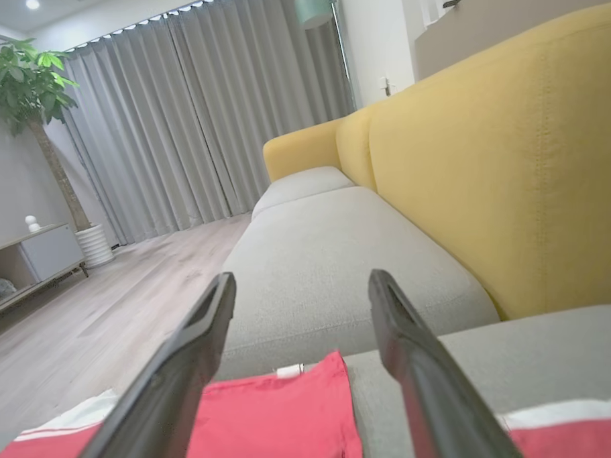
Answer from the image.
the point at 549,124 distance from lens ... 0.41 metres
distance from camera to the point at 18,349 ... 1.59 metres
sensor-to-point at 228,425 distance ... 0.30 metres
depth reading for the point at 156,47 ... 3.25 metres
